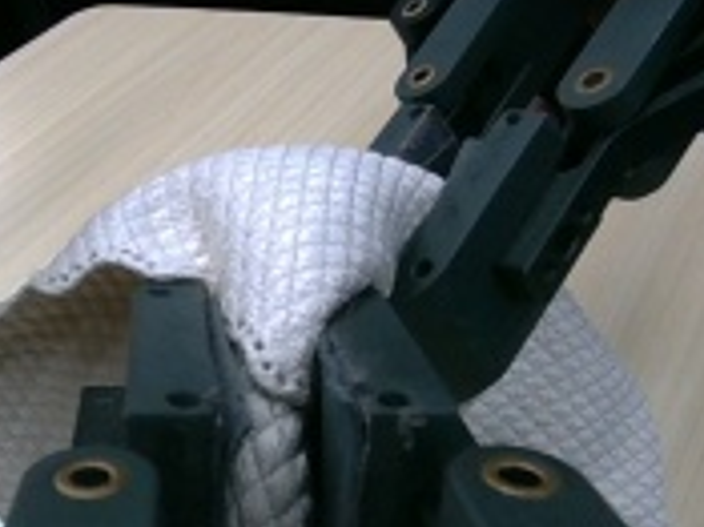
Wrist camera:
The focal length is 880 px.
[INFO] depth at the spot at pixel (179, 102): 51.6 cm
[INFO] the spot at pixel (448, 488) observed depth: 7.0 cm
[INFO] the spot at pixel (207, 319) camera depth: 9.2 cm
[INFO] distance from the spot at pixel (448, 488) to the spot at pixel (243, 179): 5.3 cm
[INFO] less depth (the spot at pixel (436, 166) vs the spot at pixel (613, 524)): the spot at pixel (613, 524)
[INFO] viewer distance to the spot at pixel (243, 179): 11.0 cm
